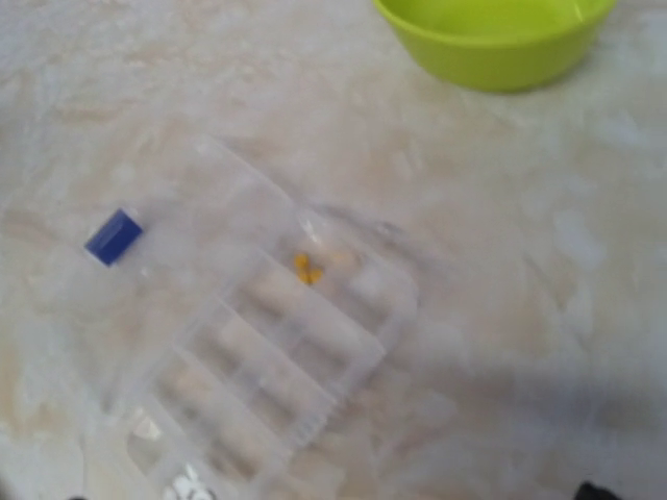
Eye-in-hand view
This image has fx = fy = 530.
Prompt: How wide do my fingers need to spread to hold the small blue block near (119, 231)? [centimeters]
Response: approximately 2.4 centimeters

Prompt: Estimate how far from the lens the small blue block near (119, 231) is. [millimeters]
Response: approximately 236 millimeters

